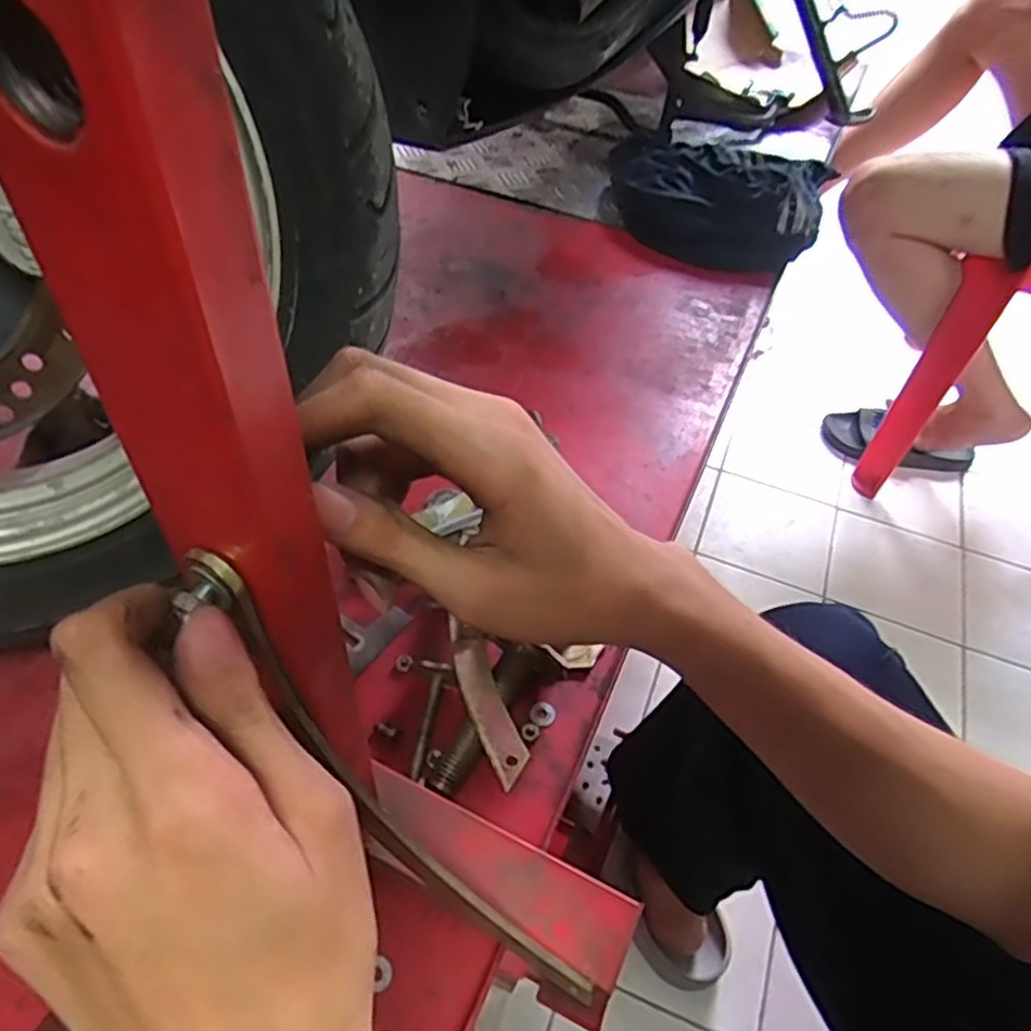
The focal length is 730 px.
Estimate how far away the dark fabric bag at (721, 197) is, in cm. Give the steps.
Endpoints: (610, 180), (821, 223)
Physical span ~ 23.9 cm
Span in pixels = sqrt((821 - 610)**2 + (223 - 180)**2) = 215 px
Depth = focal length * physical span / span in pixels = 730 * 23.9 / 215 = 81.1 cm
